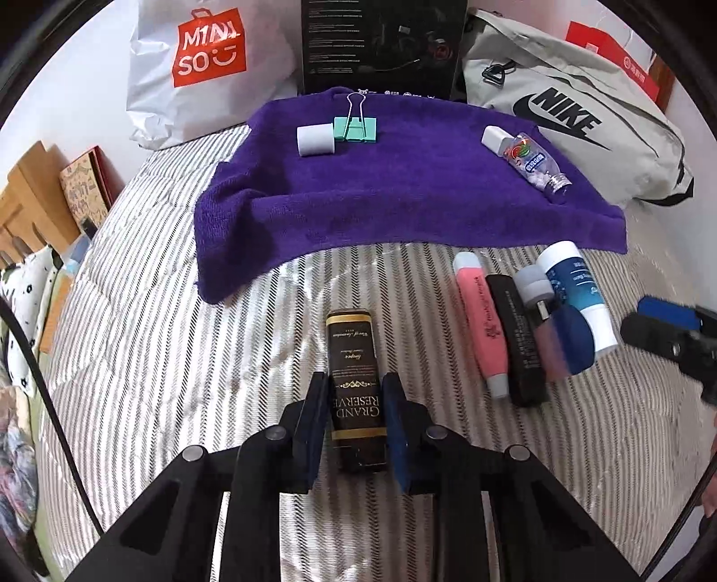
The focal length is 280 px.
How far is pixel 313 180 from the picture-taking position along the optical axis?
19.7cm

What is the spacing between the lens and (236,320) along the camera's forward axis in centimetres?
14.2

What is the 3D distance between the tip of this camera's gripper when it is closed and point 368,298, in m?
0.047

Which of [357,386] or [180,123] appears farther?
[180,123]

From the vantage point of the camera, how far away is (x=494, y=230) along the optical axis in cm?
15.9

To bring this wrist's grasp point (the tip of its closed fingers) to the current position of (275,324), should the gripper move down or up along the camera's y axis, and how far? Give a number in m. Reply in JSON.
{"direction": "up", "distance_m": 0.028}

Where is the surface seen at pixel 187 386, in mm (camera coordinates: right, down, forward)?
(-89, 40, 123)

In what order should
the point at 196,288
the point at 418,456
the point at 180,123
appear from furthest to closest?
the point at 180,123 > the point at 196,288 > the point at 418,456

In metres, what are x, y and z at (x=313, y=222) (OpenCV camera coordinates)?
(-0.023, -0.050, 0.147)

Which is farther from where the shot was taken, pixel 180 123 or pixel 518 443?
pixel 180 123

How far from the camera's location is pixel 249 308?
0.146m

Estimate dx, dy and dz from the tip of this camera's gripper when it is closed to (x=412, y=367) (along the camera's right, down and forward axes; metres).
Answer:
(0.029, -0.007, 0.001)

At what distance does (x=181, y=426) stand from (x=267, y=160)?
7.53 inches

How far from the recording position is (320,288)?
0.153 m

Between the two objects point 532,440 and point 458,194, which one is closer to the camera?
point 532,440

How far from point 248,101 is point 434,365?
34.5 centimetres

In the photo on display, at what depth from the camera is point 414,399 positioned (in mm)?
123

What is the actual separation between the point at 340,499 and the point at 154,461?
0.100 meters

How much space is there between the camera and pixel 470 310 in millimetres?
138

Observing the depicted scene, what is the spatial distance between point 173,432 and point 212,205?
0.119 meters

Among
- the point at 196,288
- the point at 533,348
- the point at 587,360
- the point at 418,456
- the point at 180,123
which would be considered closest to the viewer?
the point at 418,456

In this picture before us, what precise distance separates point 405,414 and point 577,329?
100mm

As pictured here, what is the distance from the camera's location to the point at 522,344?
0.125m

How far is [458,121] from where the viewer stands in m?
0.256

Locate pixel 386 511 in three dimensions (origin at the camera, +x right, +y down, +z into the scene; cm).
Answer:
(1.4, 8.7, 9.6)

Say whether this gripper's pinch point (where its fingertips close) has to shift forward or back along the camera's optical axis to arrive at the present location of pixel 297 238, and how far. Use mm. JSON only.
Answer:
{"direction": "forward", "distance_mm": 23}

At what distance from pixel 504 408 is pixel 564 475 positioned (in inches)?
2.36
